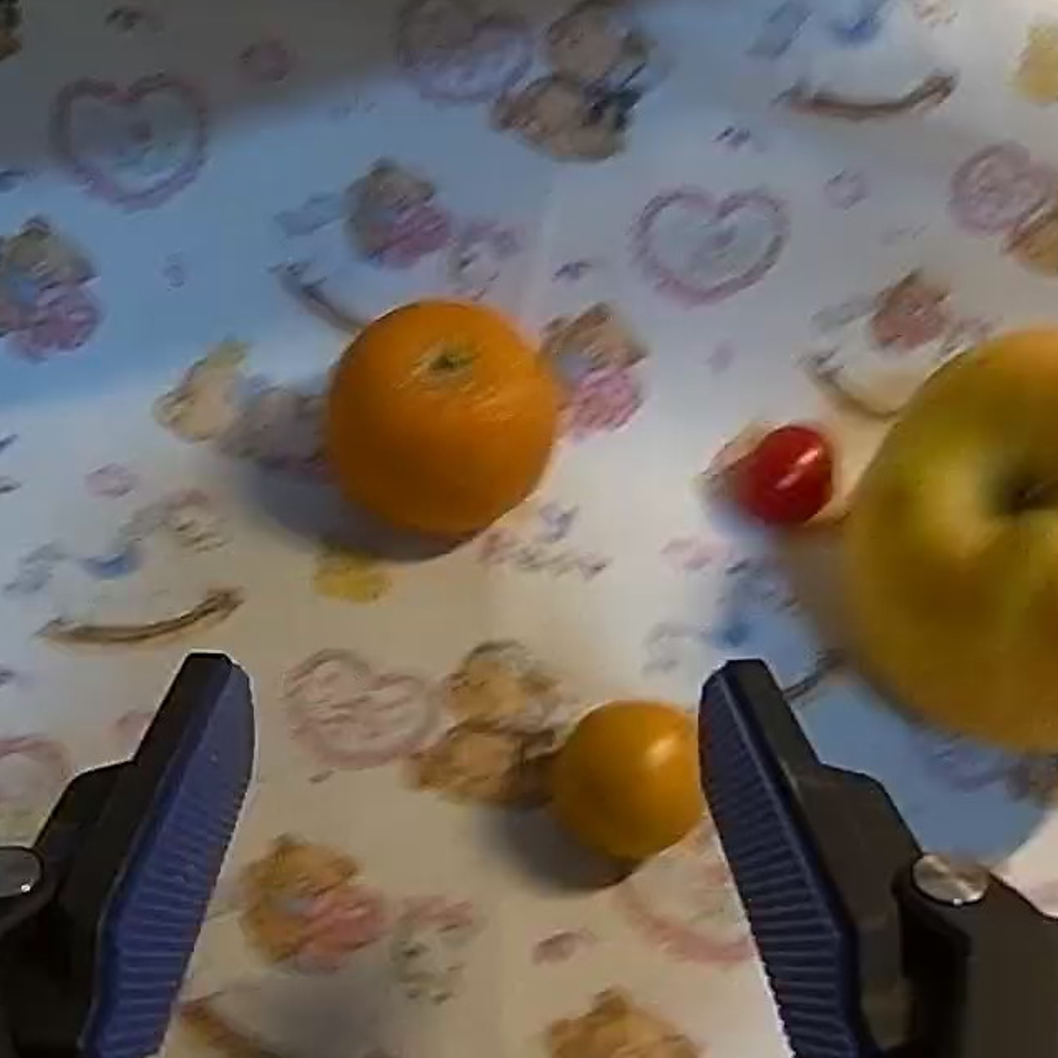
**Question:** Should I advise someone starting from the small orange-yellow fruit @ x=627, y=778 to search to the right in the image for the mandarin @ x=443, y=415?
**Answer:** no

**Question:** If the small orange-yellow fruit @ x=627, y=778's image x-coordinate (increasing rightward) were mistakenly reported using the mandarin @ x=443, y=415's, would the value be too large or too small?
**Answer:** too small

